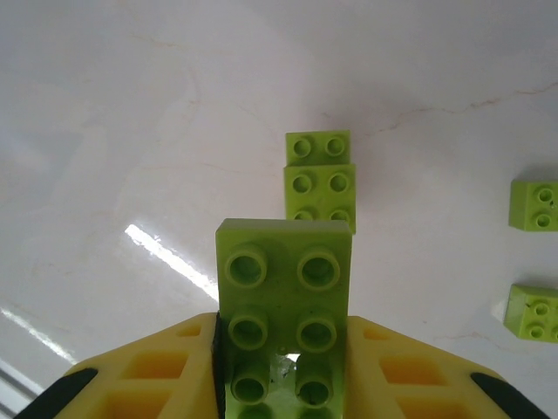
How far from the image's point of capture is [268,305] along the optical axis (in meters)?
0.082

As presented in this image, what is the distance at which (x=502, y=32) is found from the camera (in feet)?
0.718

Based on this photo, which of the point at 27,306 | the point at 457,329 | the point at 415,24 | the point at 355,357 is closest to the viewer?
the point at 355,357

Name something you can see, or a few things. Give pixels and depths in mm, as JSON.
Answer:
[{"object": "long lime-green lego brick", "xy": [283, 297], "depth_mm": 81}]

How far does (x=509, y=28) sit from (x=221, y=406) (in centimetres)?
26.9

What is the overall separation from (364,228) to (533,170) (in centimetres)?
11.8

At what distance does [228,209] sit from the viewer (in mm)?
255

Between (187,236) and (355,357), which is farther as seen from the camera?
(187,236)

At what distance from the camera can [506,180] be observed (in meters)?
0.232

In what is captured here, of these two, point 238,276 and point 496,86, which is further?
point 496,86

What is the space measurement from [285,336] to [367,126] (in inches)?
7.35

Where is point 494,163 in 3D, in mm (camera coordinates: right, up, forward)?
(148, 31, 231)

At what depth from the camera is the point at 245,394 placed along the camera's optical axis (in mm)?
83

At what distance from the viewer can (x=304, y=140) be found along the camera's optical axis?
164mm

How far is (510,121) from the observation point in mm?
226

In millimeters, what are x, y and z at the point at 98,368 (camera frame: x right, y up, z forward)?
(-34, -30, 64)

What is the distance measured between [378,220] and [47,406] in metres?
0.222

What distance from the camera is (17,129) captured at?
263 millimetres
